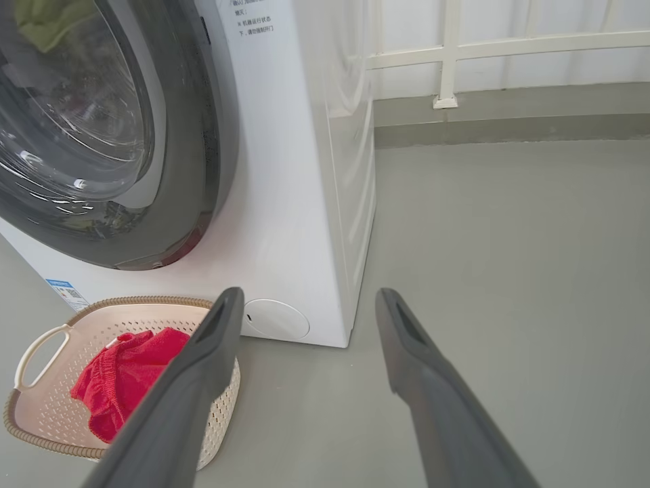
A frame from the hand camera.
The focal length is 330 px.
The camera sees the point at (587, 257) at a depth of 61.4 centimeters.
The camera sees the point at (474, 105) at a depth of 99.1 centimeters.
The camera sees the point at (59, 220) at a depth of 40.6 centimeters.
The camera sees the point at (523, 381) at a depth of 46.3 centimeters.
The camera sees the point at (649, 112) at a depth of 84.6 centimeters.
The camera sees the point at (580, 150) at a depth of 87.9 centimeters.
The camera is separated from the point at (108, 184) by 38.3 centimeters.
